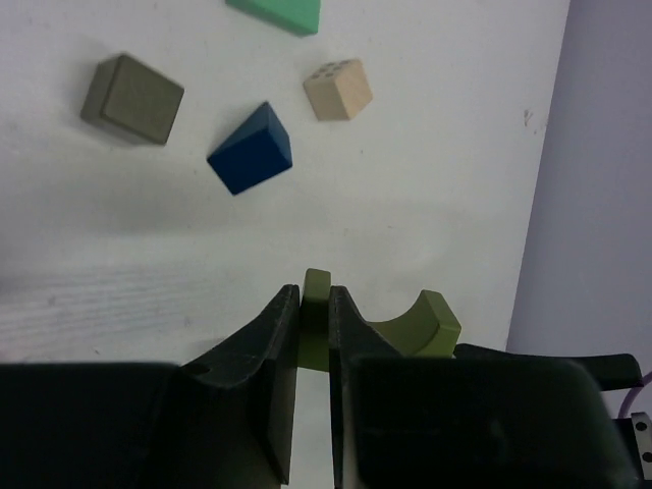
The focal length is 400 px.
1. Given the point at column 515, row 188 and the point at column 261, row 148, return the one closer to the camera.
The point at column 261, row 148
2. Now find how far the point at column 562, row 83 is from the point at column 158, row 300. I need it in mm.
693 mm
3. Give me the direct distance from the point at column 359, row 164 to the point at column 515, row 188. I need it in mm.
363 mm
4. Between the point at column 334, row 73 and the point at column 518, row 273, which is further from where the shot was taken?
The point at column 518, row 273
